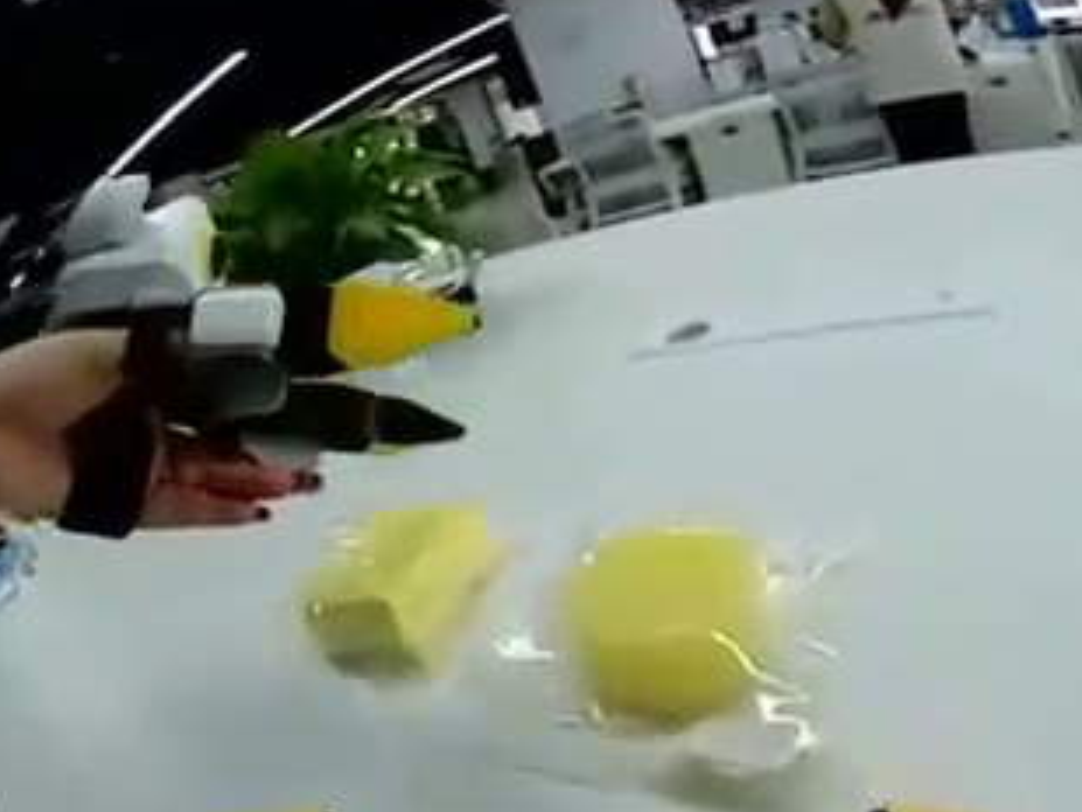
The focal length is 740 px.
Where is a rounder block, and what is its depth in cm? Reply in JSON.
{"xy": [670, 624], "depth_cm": 25.3}
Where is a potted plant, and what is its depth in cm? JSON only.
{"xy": [337, 197], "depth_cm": 73.9}
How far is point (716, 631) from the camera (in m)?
0.246
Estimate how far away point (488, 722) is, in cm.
29.5
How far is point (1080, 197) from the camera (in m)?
0.607
